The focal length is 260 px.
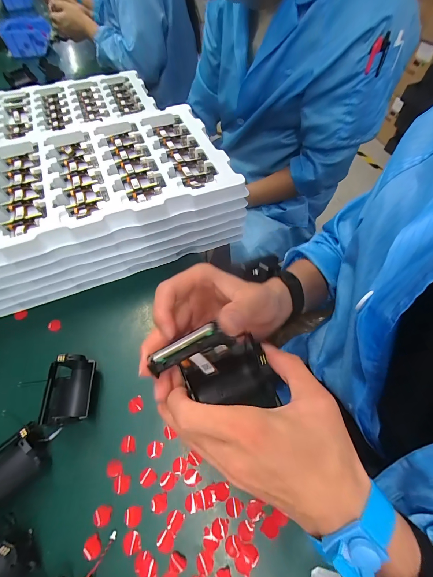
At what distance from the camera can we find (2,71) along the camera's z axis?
2.477 ft

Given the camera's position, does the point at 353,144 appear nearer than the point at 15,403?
No

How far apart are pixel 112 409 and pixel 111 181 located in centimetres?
29.2

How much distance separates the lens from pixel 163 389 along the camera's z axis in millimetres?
212

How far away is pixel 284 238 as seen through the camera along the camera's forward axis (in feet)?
2.316

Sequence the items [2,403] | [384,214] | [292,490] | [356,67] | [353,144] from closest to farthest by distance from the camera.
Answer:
[292,490], [384,214], [2,403], [356,67], [353,144]

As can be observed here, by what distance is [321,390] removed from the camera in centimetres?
18.5

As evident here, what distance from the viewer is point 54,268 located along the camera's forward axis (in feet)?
1.132

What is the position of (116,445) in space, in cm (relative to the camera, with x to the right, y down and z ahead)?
(-10.9, 17.1, 28.8)

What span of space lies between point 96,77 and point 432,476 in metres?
0.945

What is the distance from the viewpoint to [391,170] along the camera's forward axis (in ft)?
0.855

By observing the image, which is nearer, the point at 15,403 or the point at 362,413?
the point at 362,413

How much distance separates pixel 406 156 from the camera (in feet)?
0.815

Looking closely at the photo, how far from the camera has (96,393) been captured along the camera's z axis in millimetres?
316

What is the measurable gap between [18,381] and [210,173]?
1.216 feet

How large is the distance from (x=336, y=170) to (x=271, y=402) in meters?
0.529

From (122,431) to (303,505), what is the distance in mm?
205

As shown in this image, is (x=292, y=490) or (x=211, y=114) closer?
(x=292, y=490)

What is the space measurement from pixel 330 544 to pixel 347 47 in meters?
0.597

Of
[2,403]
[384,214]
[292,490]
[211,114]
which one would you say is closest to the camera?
[292,490]

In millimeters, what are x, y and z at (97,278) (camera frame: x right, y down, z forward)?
(-175, -14, 388)

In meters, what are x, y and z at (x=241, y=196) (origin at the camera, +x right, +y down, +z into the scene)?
(0.036, -0.131, 0.376)

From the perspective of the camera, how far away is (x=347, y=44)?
0.404 meters
